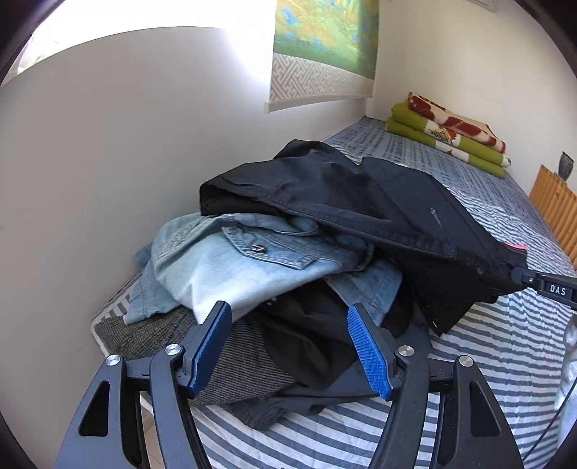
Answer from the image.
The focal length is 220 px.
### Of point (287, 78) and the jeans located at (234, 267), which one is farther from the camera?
point (287, 78)

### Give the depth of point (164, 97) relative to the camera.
27.7 cm

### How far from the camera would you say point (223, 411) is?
21.1 cm

